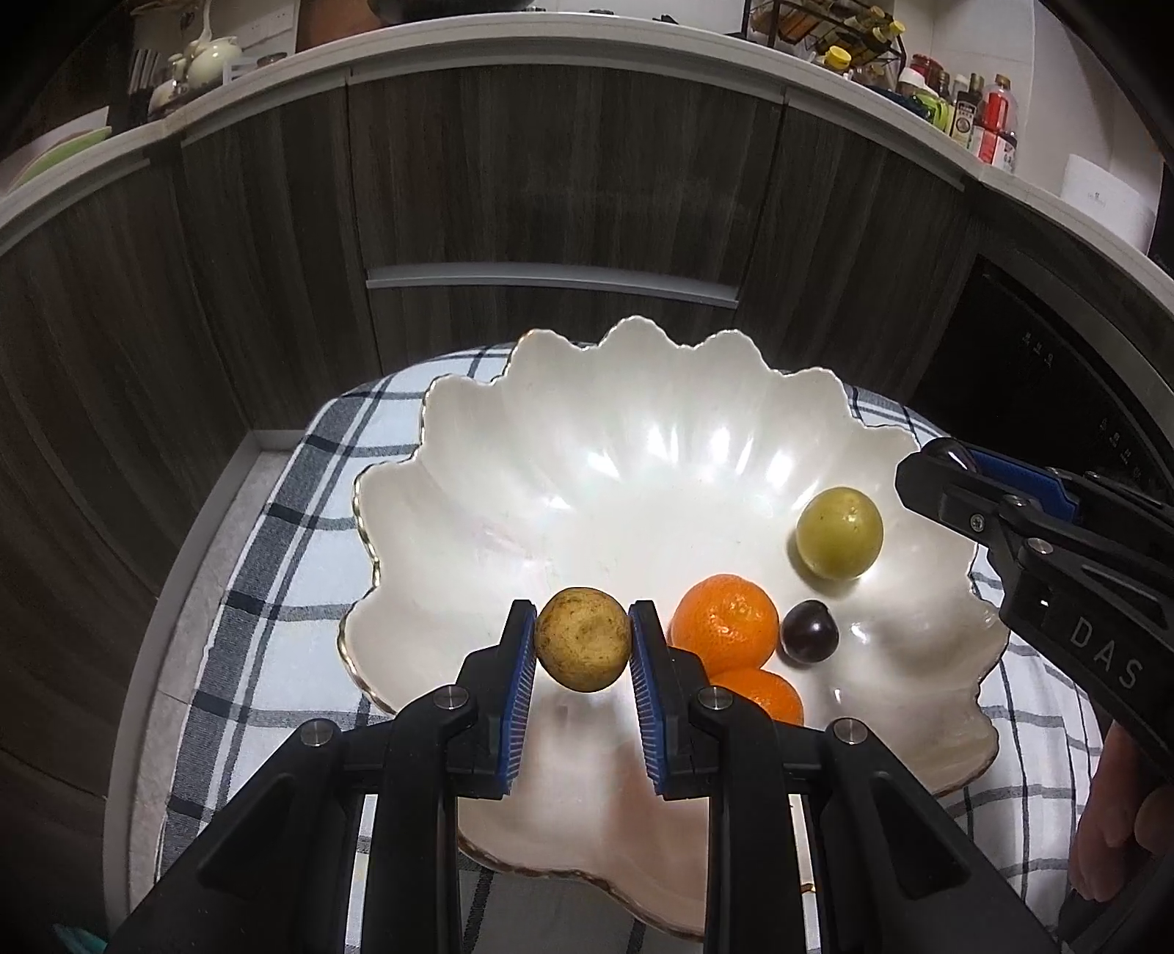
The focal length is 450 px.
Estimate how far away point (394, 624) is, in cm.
13.3
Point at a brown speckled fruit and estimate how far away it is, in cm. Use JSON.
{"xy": [582, 650], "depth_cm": 10.2}
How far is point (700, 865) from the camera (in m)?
0.11
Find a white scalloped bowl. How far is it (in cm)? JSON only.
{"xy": [558, 470], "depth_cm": 23.5}
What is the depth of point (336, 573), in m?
0.20
